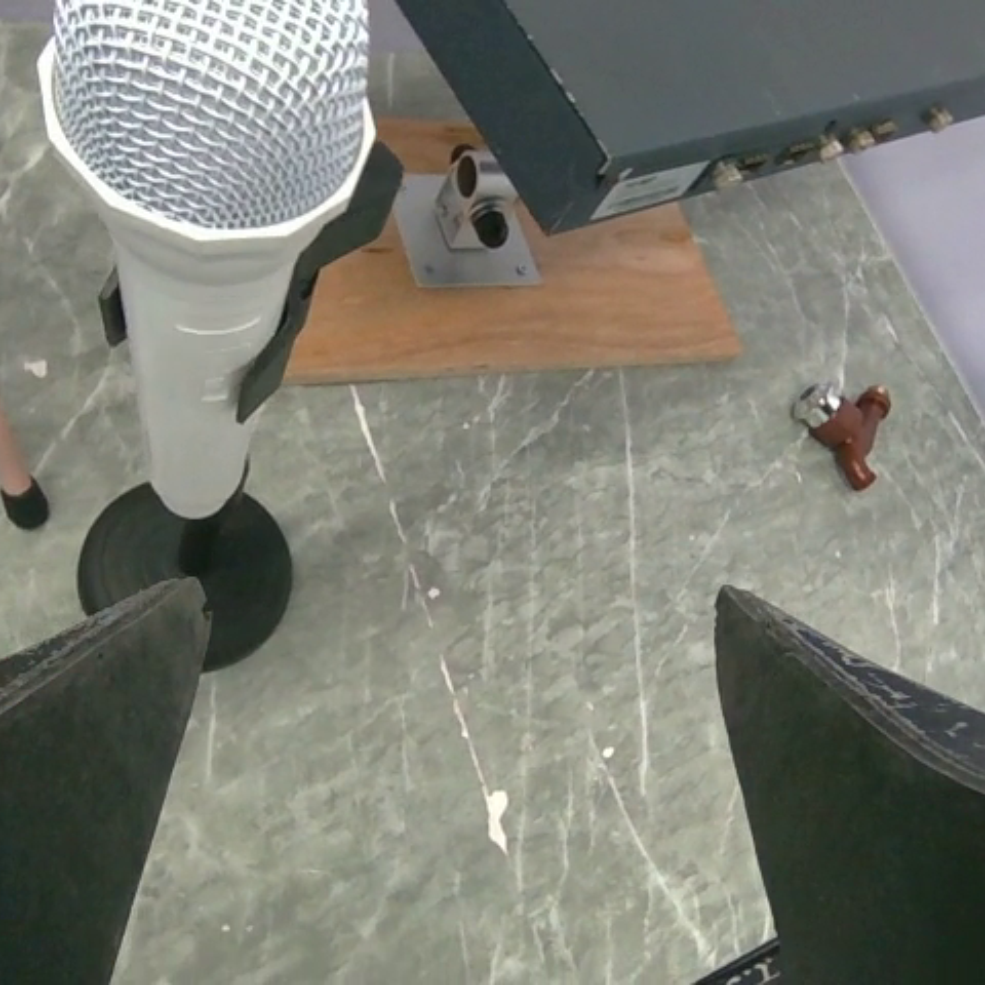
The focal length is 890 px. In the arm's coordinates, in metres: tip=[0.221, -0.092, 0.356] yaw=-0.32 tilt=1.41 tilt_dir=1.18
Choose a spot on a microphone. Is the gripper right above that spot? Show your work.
Microphone: at (212, 134)
Spot straight below the gripper: (204, 848)
Error right in the image ≈ -0.051 m
Error up in the image ≈ 0.044 m
Image right, in the arm's axes = (cos(yaw), sin(yaw)) = (cos(-0.32), sin(-0.32)) = (0.949, -0.315)
Image up, in the arm's axes = (-sin(yaw), cos(yaw)) = (0.315, 0.949)
Move = error right × image right + error up × image up = -0.051 × (0.949, -0.315) + 0.044 × (0.315, 0.949) = (-0.035, 0.058) m
Goal = tip + move = (0.221, -0.092) + (-0.035, 0.058) = (0.186, -0.034) m
Distance to move = √((-0.035)² + 0.058²) = 0.068 m
Lined up (within 0.02 m)? 0.068 ≥ 0.02, so no
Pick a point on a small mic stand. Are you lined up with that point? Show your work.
Small mic stand: at (144, 548)
Spot straight below the gripper: (204, 848)
Error right in the image ≈ -0.055 m
Error up in the image ≈ 0.140 m
Image right, in the arm's axes = (cos(yaw), sin(yaw)) = (cos(-0.32), sin(-0.32)) = (0.949, -0.315)
Image up, in the arm's axes = (-sin(yaw), cos(yaw)) = (0.315, 0.949)
Move = error right × image right + error up × image up = -0.055 × (0.949, -0.315) + 0.140 × (0.315, 0.949) = (-0.008, 0.150) m
Goal = tip + move = (0.221, -0.092) + (-0.008, 0.150) = (0.213, 0.058) m
Distance to move = √((-0.008)² + 0.150²) = 0.150 m
Lined up (within 0.02 m)? 0.150 ≥ 0.02, so no
